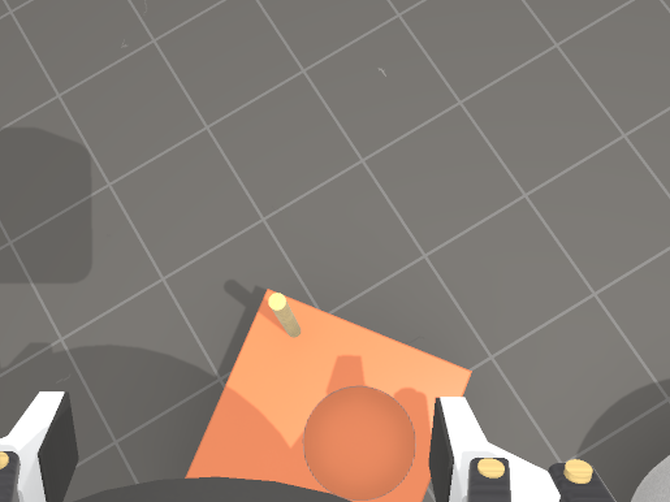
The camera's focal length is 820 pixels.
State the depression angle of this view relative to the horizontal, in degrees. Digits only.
76
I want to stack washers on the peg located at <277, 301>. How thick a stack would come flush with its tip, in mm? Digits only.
50
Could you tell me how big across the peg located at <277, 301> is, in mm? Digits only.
4
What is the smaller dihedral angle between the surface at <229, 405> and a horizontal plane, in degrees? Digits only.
0
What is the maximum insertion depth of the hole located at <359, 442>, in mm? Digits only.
5
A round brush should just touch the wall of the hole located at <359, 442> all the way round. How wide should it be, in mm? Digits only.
33
